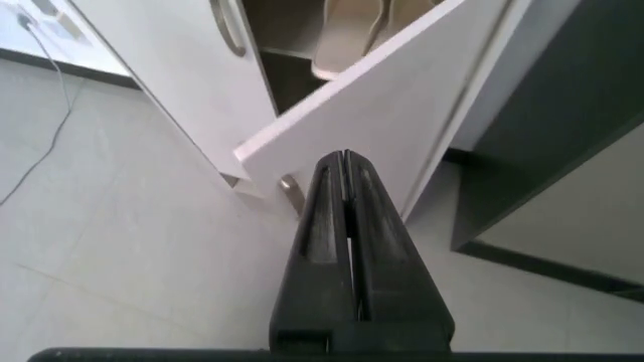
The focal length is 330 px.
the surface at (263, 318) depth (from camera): 96.7 centimeters.
